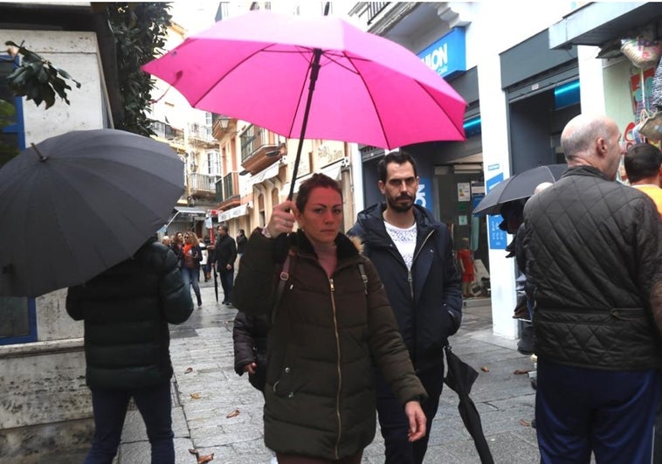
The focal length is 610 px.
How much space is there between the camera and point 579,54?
7098 millimetres

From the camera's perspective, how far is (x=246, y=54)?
268 centimetres

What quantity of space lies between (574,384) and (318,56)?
179 centimetres

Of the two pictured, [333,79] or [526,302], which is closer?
[333,79]

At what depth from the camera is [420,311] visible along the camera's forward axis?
3357 millimetres

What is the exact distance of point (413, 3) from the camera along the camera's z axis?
1028 centimetres

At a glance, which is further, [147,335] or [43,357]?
[43,357]

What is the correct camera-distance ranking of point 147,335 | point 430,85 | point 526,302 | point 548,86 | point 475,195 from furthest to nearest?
point 475,195, point 548,86, point 526,302, point 147,335, point 430,85

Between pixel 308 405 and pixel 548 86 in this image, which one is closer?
pixel 308 405

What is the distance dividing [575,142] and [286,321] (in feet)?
5.04

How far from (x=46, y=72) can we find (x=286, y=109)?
142 cm

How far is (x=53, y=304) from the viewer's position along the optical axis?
501 cm

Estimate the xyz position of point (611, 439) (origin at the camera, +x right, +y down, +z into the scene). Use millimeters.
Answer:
(1200, 889, 2602)

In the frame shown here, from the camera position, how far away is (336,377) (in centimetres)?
247

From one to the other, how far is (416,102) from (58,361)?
3769mm

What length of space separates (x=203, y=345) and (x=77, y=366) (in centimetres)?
467

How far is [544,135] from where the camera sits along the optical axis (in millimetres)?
8555

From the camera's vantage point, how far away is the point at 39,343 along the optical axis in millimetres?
4895

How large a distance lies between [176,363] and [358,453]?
628cm

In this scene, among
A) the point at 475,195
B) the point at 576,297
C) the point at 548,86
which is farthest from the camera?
the point at 475,195

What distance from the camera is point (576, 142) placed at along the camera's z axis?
2.78 m

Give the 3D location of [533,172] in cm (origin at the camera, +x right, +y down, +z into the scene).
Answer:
(190, -56, 571)

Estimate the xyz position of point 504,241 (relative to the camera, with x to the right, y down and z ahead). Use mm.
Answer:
(2457, 136, 8625)
